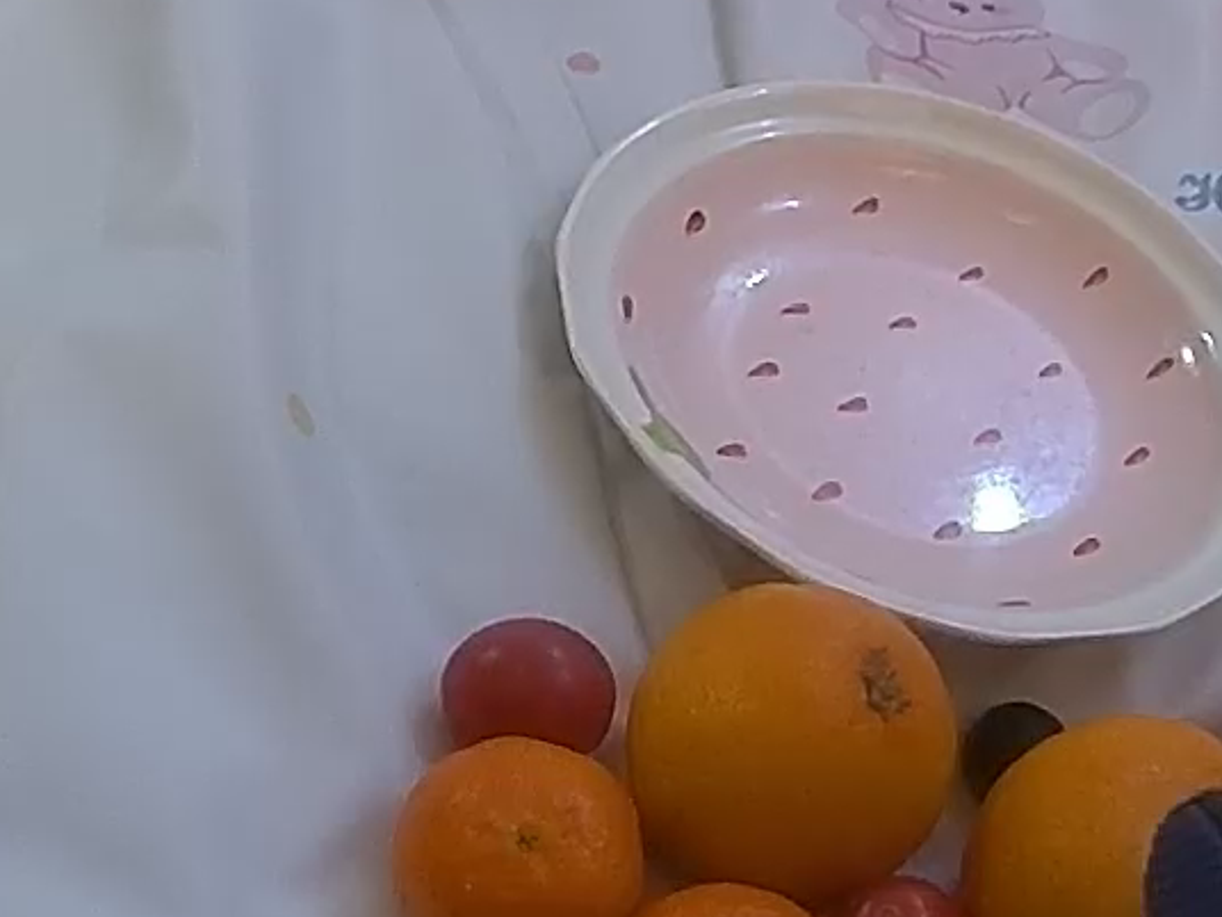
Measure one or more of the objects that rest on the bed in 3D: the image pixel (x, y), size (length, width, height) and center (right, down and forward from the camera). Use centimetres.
- large orange: [796, 742], [5.8, 4.9, 2.7], [3.3, 5.3, 25.3] cm

